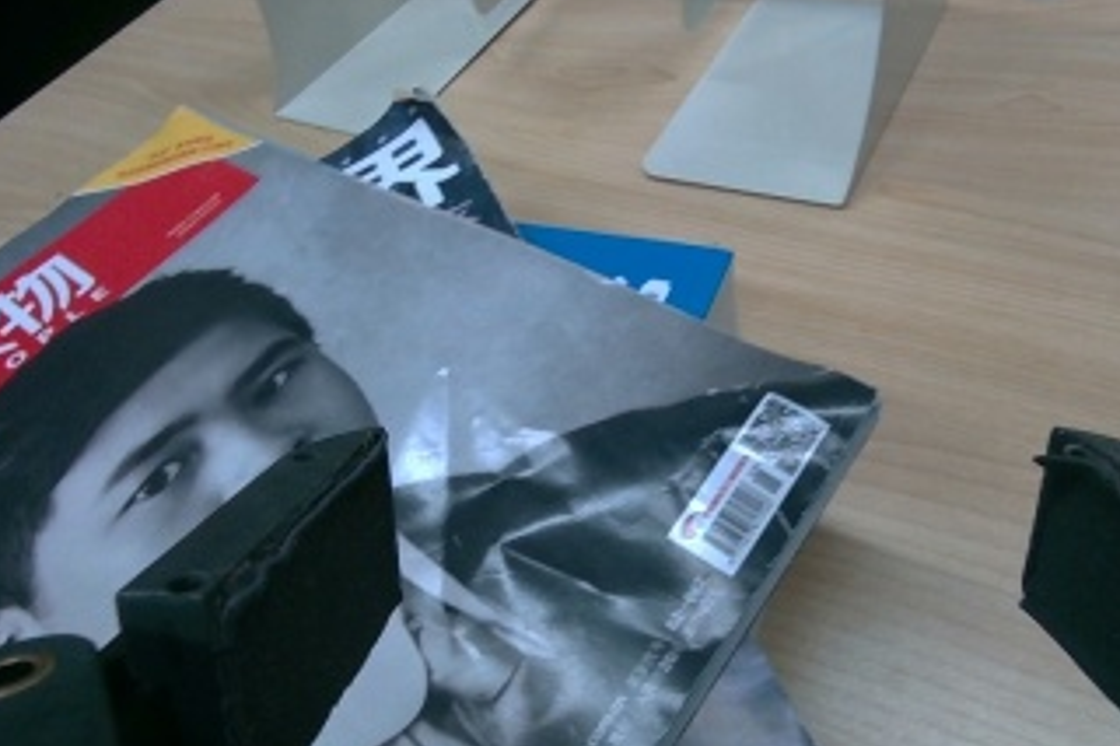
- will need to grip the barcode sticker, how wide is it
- 1.4 centimetres
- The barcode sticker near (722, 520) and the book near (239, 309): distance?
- 15.0 centimetres
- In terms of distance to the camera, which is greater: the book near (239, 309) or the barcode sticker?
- The book
